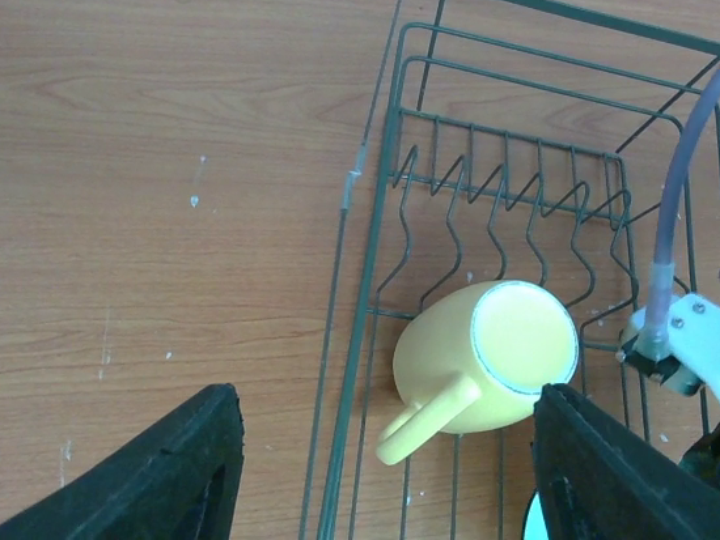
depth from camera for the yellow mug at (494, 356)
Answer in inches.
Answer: 9.4 inches.
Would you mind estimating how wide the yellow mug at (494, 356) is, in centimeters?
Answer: 7.1 centimeters.
